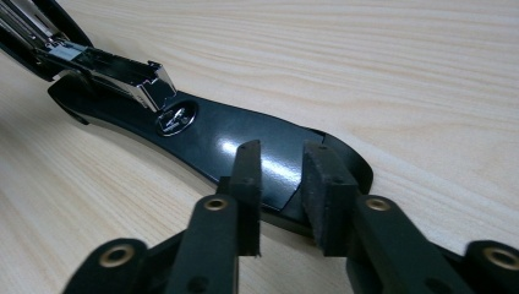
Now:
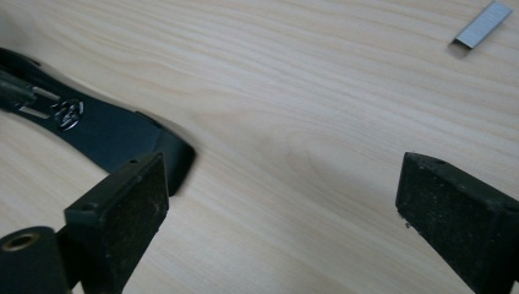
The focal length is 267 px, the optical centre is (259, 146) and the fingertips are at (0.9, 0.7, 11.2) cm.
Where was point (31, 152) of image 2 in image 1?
[100, 170]
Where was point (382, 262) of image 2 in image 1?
out of view
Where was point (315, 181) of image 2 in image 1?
out of view
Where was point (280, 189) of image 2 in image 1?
out of view
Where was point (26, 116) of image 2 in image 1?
[113, 123]
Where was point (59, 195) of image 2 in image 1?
[129, 229]
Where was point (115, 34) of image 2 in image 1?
[233, 52]
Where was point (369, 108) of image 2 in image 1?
out of view
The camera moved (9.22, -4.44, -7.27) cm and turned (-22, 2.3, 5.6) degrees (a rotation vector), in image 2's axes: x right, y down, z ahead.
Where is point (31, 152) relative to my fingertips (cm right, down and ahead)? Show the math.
Same point in image 1: (100, 170)
Lens distortion: small
Corrected for the turn = (100, 170) rotated by (22, -2.3, -5.6) degrees = (78, 82)
Shift in y = 82 - 152 = -70 px
Pixels from centre = 82 - 146 = -64 px
Depth = (focal length * move down - pixels from centre * move ahead) / shift = (267 * (-4.44) - (-64) * (-7.27)) / (-70) = (-1185.48 - 465.28) / (-70) = -1650.76 / (-70) = 23.6 cm
Right of the camera: about -20.4 cm
Down from the camera: about 0.5 cm
From the fingertips = (right, down, depth) - fingertips = (-20.4, 0.5, 23.6) - (0.9, 0.7, 11.2) = (-21.3, -0.2, 12.4) cm
Between the fingers? no
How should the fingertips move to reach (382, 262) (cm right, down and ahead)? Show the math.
Same point in image 1: out of view, so can't triangulate
Estimated depth: about 15.5 cm
Right of the camera = (x - centre x) * depth / focal length = (382 - 259) * 15.5 / 267 = 7.1 cm
Down from the camera = (y - centre y) * depth / focal length = (262 - 146) * 15.5 / 267 = 6.7 cm
From the fingertips = (right, down, depth) - fingertips = (7.1, 6.7, 15.5) - (0.9, 0.7, 11.2) = (6.2, 6.0, 4.3) cm
Between the fingers? no
